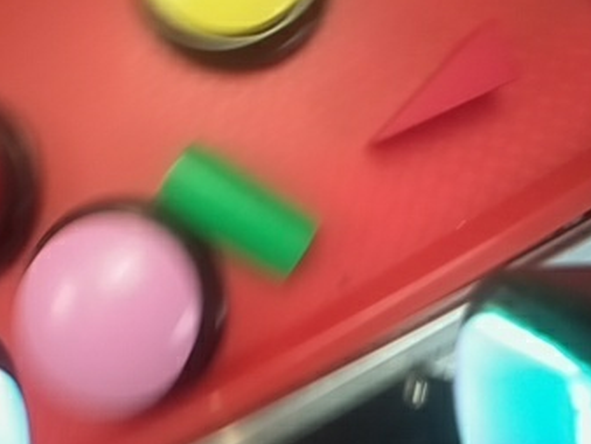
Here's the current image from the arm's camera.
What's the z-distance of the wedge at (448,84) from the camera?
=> Seen from the camera, the wedge at (448,84) lies at a depth of 22.4 centimetres.
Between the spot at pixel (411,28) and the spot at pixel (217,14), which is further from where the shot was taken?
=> Of the two, the spot at pixel (217,14) and the spot at pixel (411,28), the farther is the spot at pixel (411,28).
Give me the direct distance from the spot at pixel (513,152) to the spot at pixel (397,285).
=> The actual distance between the spot at pixel (513,152) and the spot at pixel (397,285) is close to 7.6 centimetres.
